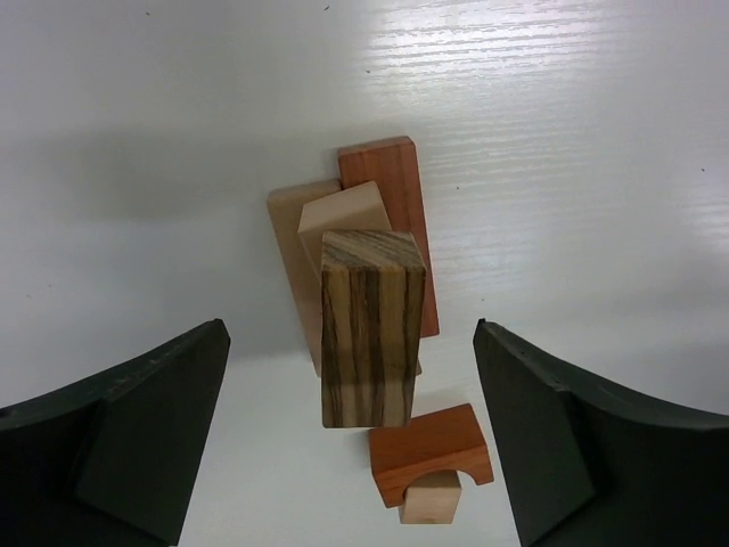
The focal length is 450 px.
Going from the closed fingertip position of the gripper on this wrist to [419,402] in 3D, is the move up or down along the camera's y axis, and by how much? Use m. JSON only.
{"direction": "down", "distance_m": 0.051}

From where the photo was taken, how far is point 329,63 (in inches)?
6.48

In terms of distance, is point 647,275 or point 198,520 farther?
point 198,520

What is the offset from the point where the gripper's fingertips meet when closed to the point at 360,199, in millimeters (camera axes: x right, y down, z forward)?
(4, -44, 5)

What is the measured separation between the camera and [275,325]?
0.700ft

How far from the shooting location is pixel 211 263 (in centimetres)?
19.7

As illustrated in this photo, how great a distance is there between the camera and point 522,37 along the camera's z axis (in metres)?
0.17

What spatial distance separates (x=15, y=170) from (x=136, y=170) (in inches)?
1.81

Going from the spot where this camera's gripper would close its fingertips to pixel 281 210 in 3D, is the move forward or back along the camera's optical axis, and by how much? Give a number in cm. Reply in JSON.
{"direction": "forward", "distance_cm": 2.6}

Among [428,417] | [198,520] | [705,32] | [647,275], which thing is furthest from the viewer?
[198,520]

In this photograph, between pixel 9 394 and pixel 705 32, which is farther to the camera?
pixel 9 394

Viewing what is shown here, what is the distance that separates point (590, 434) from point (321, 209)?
0.11 metres

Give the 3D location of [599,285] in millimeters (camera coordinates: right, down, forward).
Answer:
(113, 6, 217)

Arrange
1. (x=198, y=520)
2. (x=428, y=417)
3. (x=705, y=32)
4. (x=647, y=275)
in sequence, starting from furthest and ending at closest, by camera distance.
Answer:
(x=198, y=520) > (x=428, y=417) > (x=647, y=275) > (x=705, y=32)

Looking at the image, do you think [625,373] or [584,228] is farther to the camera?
[625,373]

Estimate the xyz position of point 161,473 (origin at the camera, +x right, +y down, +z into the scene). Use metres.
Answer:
(-0.048, 0.046, 0.102)

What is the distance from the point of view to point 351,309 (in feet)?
0.42

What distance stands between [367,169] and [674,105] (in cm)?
13.0

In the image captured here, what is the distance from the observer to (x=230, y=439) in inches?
9.61

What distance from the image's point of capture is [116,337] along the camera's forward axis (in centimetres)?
21.0

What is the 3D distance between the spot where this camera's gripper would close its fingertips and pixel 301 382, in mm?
93

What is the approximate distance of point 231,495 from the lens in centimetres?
26.4

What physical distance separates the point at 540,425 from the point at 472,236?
119 mm

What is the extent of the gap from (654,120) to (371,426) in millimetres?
168

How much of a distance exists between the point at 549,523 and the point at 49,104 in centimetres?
20.5

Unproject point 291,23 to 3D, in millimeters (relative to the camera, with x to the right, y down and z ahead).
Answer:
(-28, -89, 158)

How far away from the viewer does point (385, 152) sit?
167 mm
